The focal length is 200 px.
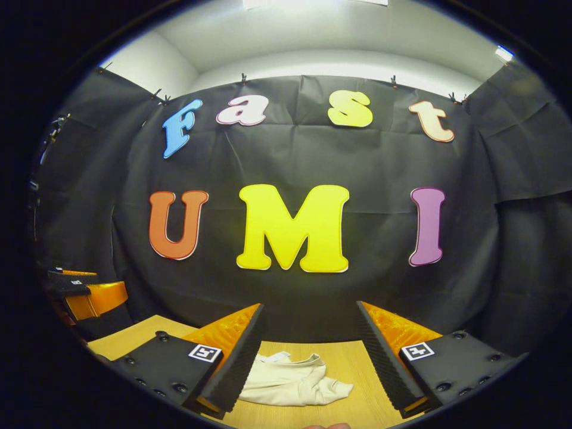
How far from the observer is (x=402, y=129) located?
65.9cm

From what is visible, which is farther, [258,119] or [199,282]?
[258,119]

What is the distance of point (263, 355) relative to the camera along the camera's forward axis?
1.571 ft

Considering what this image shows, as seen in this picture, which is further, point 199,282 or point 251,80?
point 251,80

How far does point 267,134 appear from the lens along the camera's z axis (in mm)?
703

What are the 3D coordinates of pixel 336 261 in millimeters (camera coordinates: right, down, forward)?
(155, 167, 559)

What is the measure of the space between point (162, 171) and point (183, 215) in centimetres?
31.5

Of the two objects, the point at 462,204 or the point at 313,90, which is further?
the point at 313,90

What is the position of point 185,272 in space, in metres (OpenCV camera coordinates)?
(-0.387, 0.240, 0.619)

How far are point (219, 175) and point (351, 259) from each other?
0.578 m

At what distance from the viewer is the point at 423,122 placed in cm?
64.3

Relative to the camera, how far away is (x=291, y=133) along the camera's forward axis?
0.709m

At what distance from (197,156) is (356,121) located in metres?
0.711

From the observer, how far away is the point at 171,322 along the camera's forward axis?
23.41 inches

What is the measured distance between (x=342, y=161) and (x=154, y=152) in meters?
0.947

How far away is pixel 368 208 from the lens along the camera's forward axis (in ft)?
1.930

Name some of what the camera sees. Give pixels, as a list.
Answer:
- garment (292, 381)

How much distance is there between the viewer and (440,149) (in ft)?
1.941
